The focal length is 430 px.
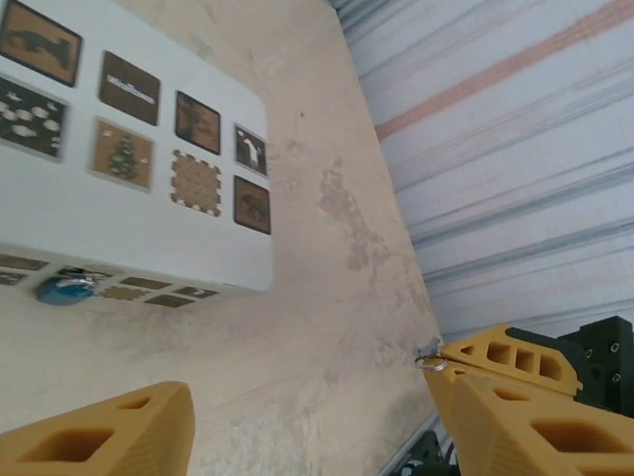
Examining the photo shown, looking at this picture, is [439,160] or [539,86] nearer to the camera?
[539,86]

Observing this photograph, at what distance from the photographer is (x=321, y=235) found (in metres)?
0.534

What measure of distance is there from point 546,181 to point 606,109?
126 millimetres

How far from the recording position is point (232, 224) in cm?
30.1

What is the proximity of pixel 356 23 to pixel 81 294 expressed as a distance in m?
0.777

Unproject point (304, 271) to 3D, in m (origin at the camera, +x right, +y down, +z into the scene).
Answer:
(-0.014, 0.039, 0.487)

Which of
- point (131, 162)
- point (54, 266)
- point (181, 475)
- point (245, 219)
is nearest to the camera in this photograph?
point (181, 475)

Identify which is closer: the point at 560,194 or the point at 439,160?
the point at 560,194

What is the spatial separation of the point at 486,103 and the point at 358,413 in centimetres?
54.4

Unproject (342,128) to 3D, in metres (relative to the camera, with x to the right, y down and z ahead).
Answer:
(0.039, -0.170, 0.666)

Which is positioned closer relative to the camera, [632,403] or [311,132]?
[632,403]

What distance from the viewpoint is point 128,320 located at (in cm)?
30.9

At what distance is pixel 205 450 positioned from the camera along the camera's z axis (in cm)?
32.5

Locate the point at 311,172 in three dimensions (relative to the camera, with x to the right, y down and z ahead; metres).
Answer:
(-0.007, -0.086, 0.559)

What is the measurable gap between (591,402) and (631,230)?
54.8 cm

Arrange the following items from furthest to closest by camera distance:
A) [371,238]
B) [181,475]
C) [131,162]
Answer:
1. [371,238]
2. [131,162]
3. [181,475]

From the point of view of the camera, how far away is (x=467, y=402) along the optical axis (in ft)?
0.276

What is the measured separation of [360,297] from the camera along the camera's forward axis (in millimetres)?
564

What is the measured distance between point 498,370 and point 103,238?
20.9cm

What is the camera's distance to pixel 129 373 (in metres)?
0.297

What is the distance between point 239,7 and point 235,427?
0.493 metres

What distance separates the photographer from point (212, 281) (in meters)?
0.275

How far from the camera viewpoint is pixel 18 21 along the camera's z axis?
222 mm
